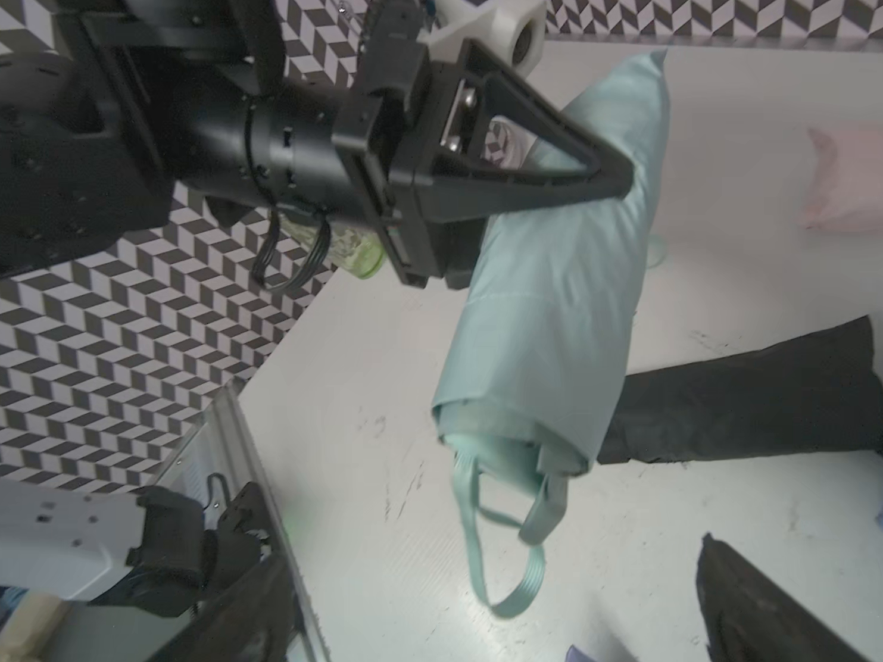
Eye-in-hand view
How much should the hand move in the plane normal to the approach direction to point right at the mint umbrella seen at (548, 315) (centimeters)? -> Move the gripper 2.9 centimeters to the right and 3.3 centimeters up.
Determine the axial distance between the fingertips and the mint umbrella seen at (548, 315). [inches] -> Around 2.5 inches forward.
